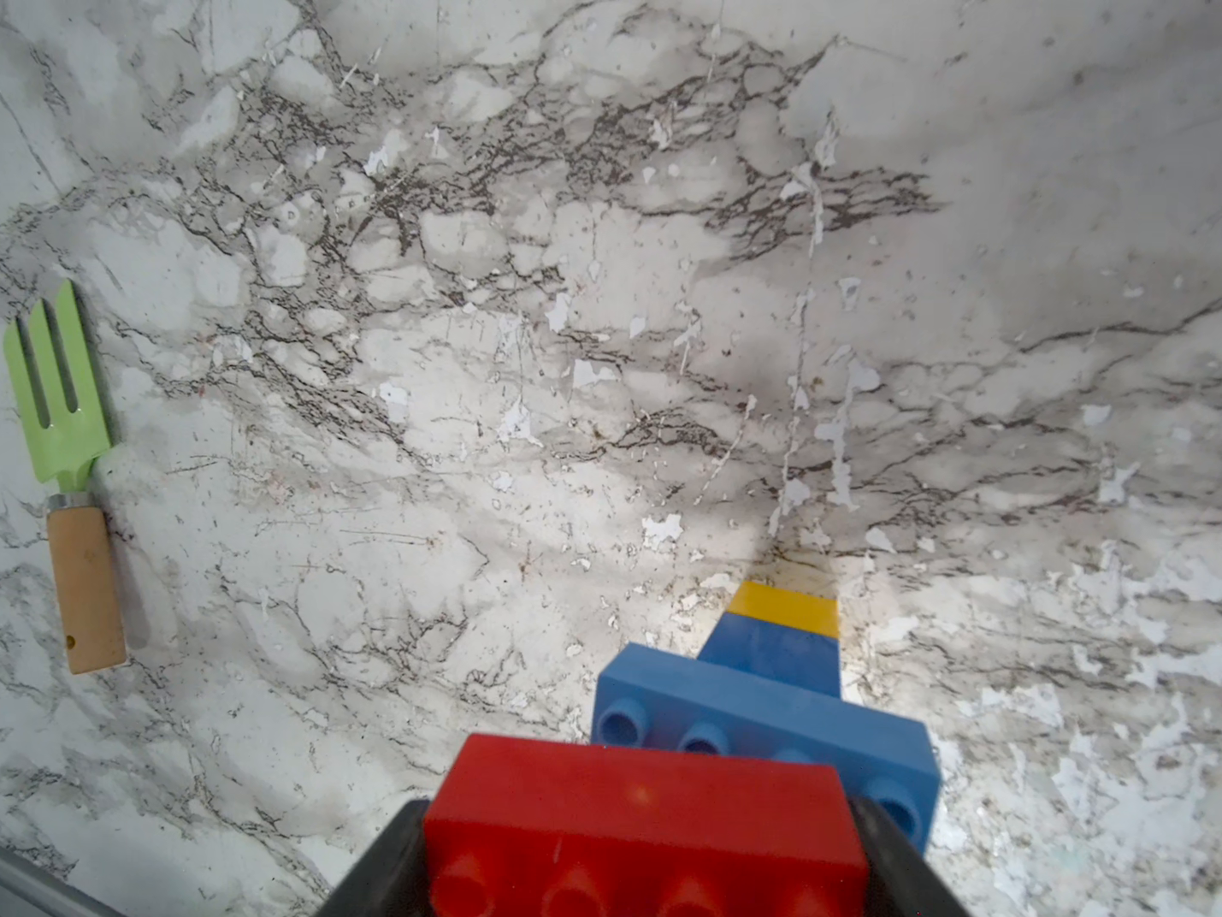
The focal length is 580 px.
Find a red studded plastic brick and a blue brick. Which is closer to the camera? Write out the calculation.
Red studded plastic brick: pixel (644, 882), depth ≈ 7.1 cm
Blue brick: pixel (683, 703), depth ≈ 10.1 cm
Compare the depths: 7.1 < 10.1
Closer to the camera: red studded plastic brick
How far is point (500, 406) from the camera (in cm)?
22.7
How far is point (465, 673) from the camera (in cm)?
24.6
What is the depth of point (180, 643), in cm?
30.6
